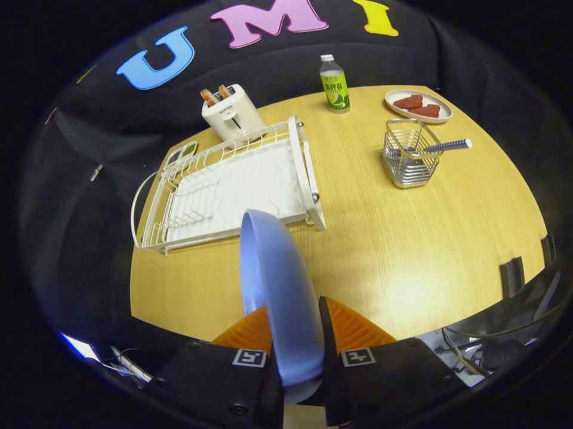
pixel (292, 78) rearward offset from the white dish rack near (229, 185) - 12.8 centimetres
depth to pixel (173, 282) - 37.7 centimetres
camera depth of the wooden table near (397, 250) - 26.2 centimetres
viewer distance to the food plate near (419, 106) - 37.6 centimetres
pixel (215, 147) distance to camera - 41.7 centimetres
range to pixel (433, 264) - 22.7 centimetres
